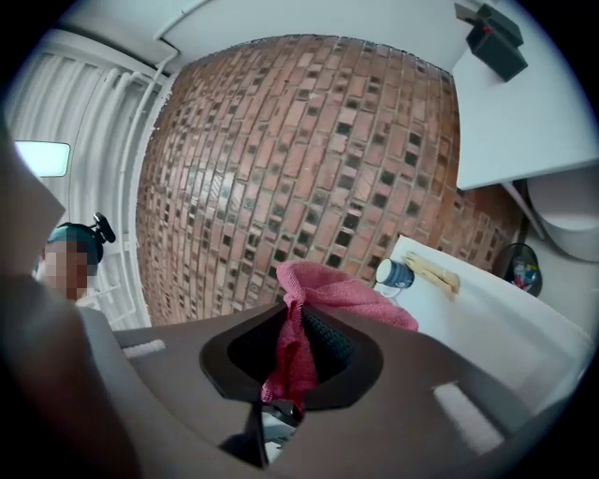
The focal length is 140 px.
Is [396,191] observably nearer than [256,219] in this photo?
Yes

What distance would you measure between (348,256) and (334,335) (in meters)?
0.416

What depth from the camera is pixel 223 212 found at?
0.543 m

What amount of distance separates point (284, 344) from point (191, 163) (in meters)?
0.812

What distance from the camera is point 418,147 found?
34.5 cm

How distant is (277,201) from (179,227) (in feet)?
1.922

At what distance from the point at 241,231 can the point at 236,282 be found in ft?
0.764

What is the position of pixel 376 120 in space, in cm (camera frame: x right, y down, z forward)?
(26.6, -38.7, 36.4)

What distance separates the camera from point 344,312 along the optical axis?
0.284 feet

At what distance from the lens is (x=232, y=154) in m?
0.497

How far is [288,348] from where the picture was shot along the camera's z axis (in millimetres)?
95

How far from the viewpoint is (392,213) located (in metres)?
0.404

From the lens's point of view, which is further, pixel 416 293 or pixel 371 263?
pixel 371 263

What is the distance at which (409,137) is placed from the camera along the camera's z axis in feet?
1.137

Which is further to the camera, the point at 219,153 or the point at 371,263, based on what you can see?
the point at 219,153

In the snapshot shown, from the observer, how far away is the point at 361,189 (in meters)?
0.417

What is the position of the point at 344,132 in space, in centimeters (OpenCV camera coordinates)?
(15.6, -33.9, 39.8)
